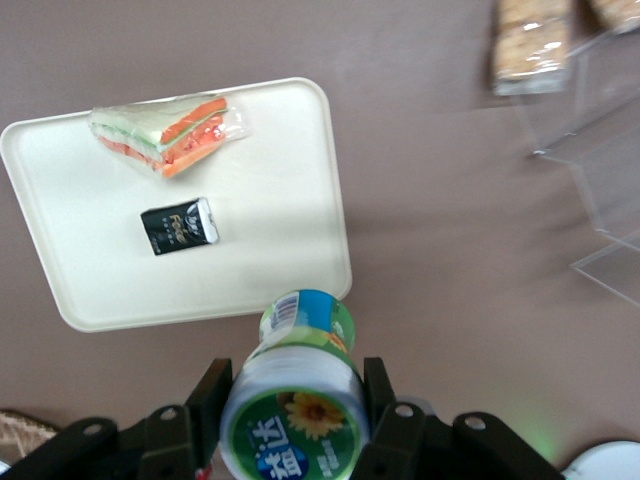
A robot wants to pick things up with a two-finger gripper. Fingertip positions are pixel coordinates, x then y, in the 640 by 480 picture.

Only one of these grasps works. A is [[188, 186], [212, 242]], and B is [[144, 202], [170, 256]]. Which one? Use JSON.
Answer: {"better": "B", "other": "blocked"}

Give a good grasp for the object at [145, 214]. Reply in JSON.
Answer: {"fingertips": [[173, 194], [192, 252]]}

